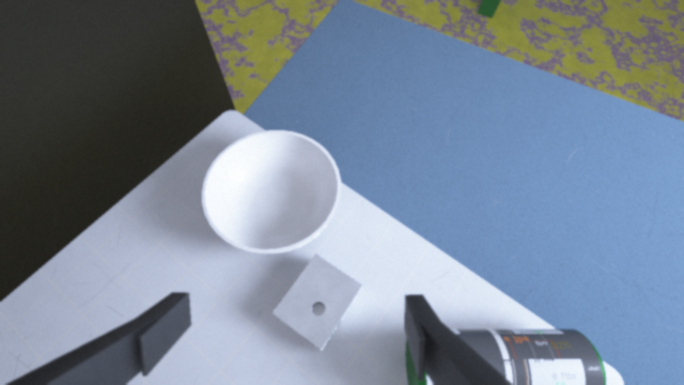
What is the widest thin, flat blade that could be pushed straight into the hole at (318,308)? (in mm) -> About 11 millimeters
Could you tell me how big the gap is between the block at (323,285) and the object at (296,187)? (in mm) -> About 13 millimeters
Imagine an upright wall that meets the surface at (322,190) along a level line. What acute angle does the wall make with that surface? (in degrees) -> About 45°
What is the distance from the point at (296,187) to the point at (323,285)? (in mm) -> About 108 millimeters
